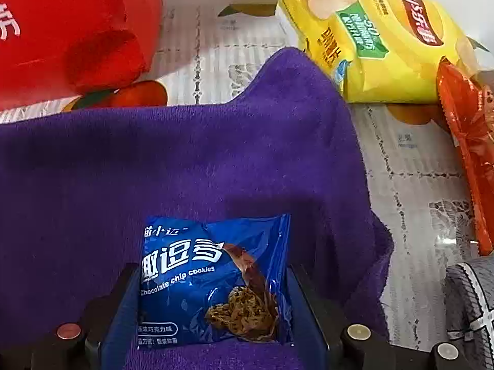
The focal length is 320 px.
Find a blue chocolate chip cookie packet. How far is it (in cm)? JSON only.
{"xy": [212, 284], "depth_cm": 10.2}
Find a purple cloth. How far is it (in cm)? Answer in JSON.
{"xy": [13, 224], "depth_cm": 16.8}
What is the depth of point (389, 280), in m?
0.151
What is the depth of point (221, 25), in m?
0.242
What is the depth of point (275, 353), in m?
0.136
